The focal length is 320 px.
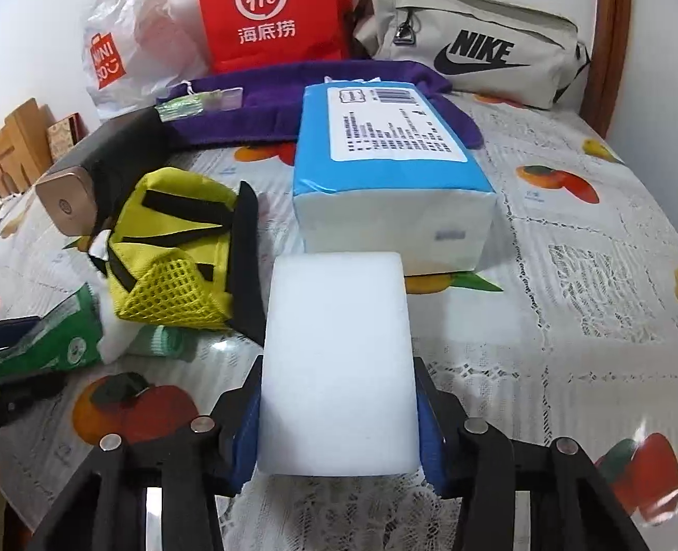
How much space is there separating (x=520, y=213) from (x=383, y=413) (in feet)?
0.589

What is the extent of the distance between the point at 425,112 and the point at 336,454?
18.5 centimetres

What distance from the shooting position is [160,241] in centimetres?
14.3

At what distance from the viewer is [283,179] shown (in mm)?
234

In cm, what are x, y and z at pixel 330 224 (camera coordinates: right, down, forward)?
(-0.4, -2.2, 13.5)

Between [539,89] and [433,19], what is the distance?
0.189 meters

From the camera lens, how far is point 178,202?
0.169 metres

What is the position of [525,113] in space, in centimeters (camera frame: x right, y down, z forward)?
(25.7, -22.6, 34.6)

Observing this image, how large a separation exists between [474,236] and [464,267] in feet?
0.076

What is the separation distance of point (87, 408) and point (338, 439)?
5.41 inches

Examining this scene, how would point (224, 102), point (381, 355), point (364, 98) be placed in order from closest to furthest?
point (381, 355)
point (364, 98)
point (224, 102)

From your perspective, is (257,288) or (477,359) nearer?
(477,359)

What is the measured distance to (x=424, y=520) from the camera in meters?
0.089

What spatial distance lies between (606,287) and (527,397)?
104mm

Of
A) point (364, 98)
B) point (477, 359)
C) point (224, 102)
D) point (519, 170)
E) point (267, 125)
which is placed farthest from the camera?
point (224, 102)

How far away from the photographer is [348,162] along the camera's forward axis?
0.435ft

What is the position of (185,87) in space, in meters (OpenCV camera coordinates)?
(-0.232, -0.286, 0.383)

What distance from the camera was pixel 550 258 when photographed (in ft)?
0.551

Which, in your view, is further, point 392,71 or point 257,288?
point 392,71

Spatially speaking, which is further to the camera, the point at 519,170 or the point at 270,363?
the point at 519,170

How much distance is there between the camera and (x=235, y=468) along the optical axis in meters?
0.062

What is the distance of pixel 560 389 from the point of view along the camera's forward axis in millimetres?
115

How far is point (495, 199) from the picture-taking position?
12.6 cm
